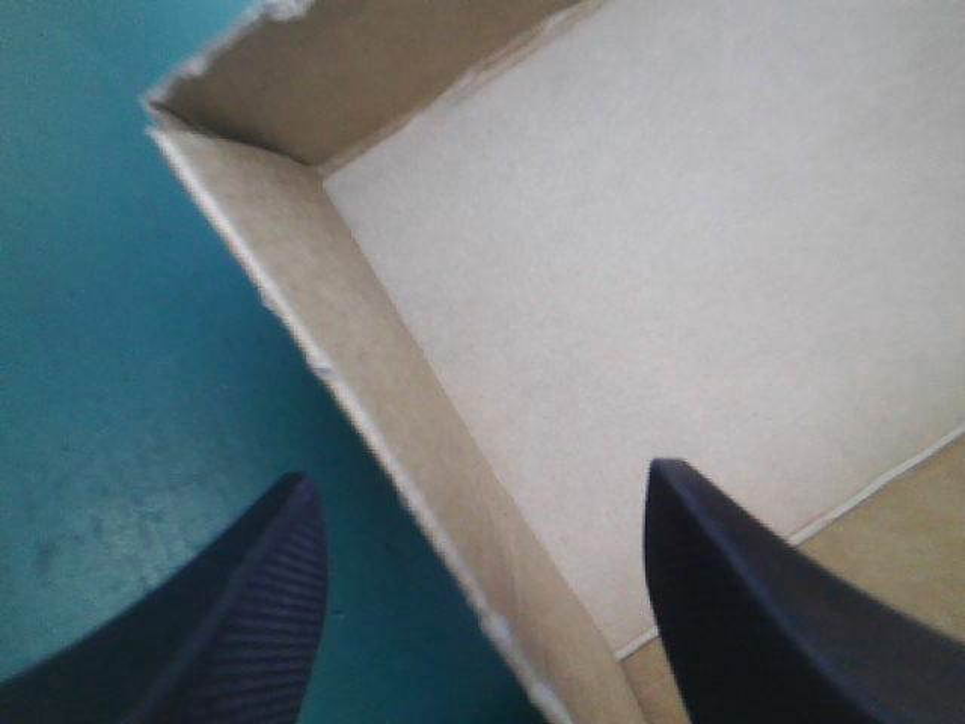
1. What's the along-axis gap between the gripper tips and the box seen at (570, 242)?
12.9cm
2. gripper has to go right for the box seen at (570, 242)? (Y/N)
Y
